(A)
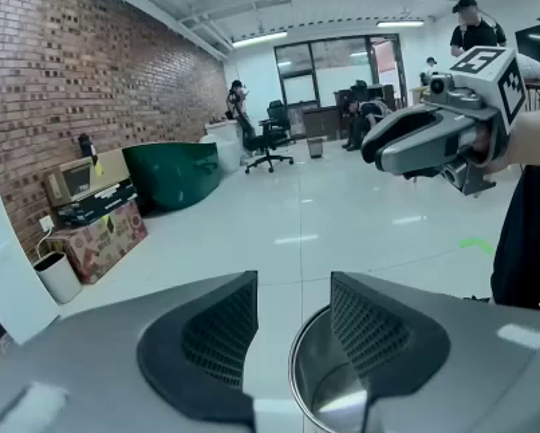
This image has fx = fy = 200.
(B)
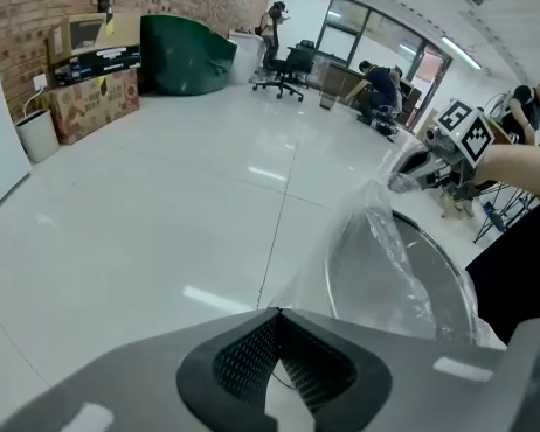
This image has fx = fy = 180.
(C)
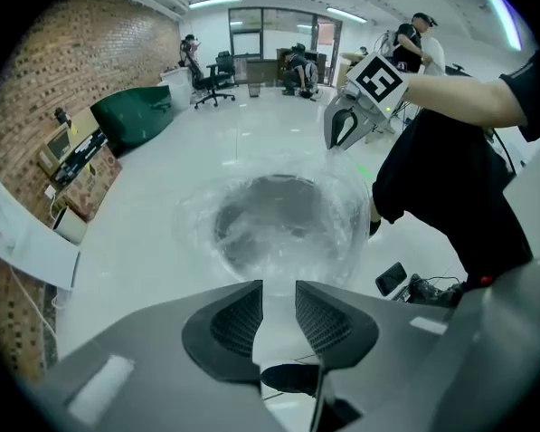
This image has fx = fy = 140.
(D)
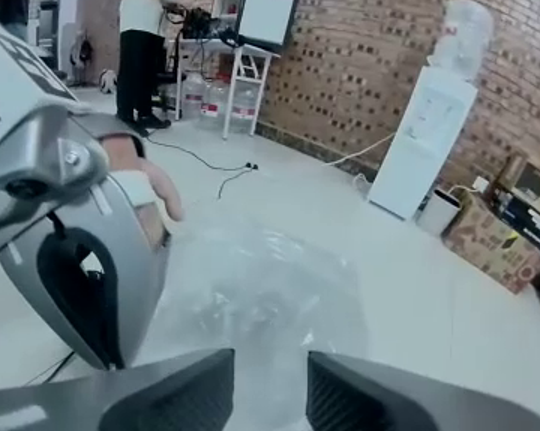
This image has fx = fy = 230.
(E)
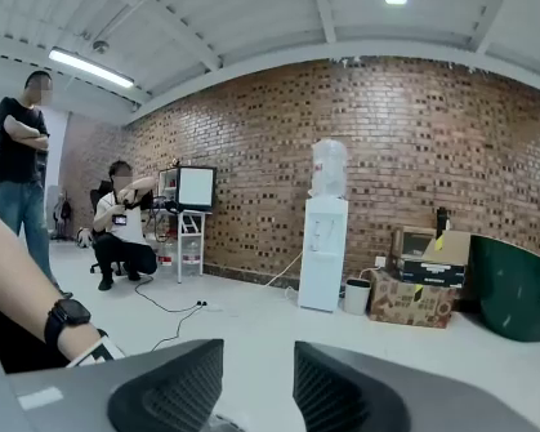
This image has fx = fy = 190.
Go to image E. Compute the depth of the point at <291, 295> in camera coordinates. 165.9 centimetres
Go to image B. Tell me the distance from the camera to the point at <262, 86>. 235.9 centimetres
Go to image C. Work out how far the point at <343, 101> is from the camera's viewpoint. 18.3 centimetres
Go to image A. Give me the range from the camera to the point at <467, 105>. 12.3 centimetres
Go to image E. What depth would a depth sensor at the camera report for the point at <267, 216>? 198.6 centimetres
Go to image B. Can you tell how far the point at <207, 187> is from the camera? 61.9 centimetres
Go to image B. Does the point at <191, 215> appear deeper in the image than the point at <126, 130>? Nope
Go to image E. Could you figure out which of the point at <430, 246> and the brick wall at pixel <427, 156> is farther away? The brick wall at pixel <427, 156>
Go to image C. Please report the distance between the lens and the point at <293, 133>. 105.8 centimetres
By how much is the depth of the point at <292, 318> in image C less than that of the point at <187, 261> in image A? 73.8 centimetres
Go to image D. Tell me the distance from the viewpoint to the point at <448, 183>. 136.0 centimetres
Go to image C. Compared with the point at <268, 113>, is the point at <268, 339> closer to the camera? Yep
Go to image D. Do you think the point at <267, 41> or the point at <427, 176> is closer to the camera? The point at <427, 176>
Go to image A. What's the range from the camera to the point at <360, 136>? 268.1 centimetres
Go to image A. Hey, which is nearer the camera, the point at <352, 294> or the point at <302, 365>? The point at <352, 294>
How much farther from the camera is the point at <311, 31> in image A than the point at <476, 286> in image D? 275.8 centimetres
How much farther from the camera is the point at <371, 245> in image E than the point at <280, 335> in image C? 126.6 centimetres
